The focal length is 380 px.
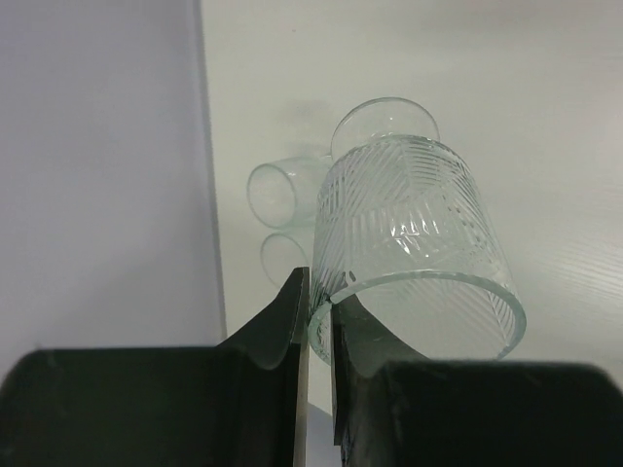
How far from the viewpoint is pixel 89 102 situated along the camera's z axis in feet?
1.516

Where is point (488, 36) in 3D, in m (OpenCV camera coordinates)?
(0.149, -0.172, 0.327)

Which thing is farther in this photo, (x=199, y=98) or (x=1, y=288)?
(x=199, y=98)

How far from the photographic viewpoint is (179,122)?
568 millimetres

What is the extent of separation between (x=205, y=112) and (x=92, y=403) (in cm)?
59.7

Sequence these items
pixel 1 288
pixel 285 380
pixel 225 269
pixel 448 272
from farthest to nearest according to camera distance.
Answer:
pixel 225 269
pixel 1 288
pixel 448 272
pixel 285 380

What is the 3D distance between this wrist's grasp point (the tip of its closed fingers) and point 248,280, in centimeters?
49.3

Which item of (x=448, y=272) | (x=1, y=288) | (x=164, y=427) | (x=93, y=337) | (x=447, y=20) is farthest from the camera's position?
(x=93, y=337)

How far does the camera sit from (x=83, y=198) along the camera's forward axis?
0.483 m

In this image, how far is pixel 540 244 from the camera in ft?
1.156

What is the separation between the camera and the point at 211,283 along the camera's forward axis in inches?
27.51

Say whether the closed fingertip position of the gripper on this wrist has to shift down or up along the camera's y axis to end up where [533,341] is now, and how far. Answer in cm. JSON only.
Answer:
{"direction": "down", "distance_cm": 8.9}

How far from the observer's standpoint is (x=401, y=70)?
380 mm

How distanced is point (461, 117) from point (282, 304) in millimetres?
320

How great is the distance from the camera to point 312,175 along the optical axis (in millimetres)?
395

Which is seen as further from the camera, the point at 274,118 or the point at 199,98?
the point at 199,98

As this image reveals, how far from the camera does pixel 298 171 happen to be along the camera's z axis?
0.380 m

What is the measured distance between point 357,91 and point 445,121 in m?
0.103

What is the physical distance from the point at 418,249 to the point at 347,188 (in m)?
0.043

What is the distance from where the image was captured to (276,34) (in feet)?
1.481

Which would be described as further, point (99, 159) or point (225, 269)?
point (225, 269)

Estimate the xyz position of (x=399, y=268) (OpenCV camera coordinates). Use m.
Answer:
(0.023, 0.009, 0.105)

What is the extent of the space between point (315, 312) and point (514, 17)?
32.8cm

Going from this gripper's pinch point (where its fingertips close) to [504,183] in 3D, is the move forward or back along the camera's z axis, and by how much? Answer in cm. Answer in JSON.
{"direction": "forward", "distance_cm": 20.6}

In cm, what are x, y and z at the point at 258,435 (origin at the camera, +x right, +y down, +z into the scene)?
(-0.8, 2.8, 5.2)

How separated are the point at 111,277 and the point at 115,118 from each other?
22.1 cm

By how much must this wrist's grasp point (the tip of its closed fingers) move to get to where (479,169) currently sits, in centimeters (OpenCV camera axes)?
(15.6, -8.1, 21.5)
